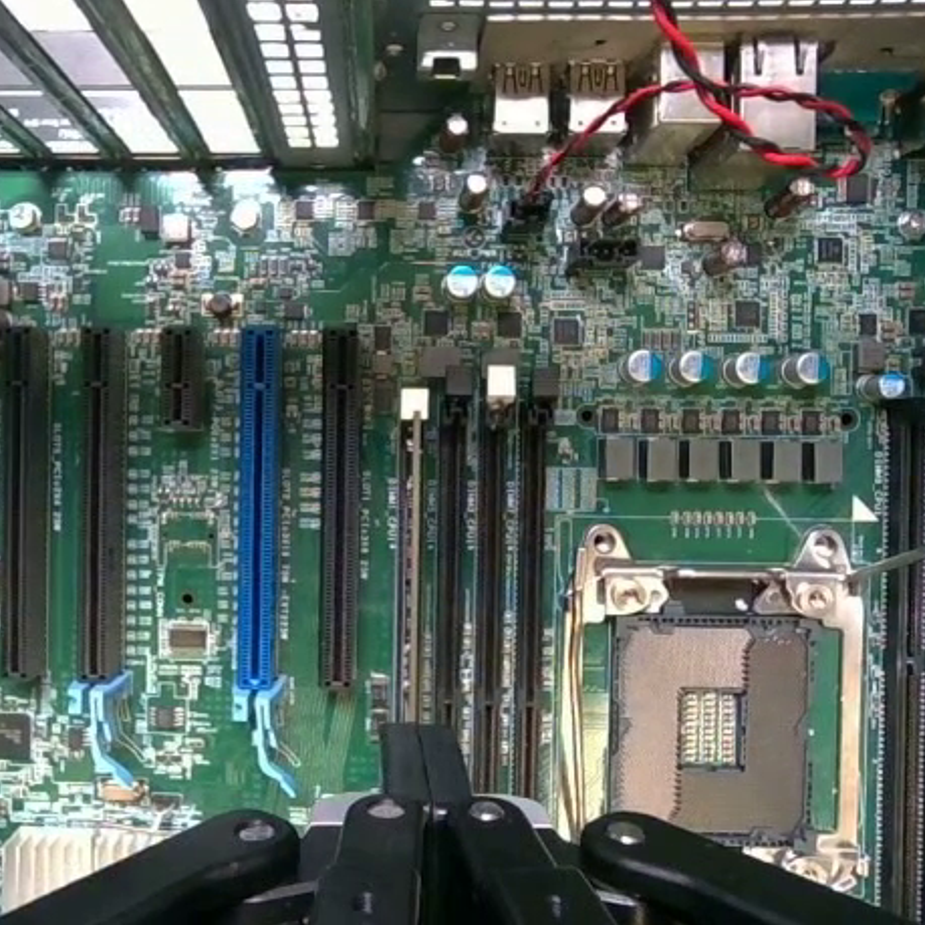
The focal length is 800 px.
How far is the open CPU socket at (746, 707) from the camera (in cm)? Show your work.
Physical size ≈ 6.5 cm
Edge pixels: (608, 710), (862, 706)
Size in the image = √((862 - 608)² + (710 - 706)²) = 254 px
Distance from the camera = focal length × physical size / size in the image = 800 × 6.5 / 254 = 20.5 cm
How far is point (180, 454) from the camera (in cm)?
20.8
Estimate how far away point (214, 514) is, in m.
0.21
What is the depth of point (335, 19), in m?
0.13
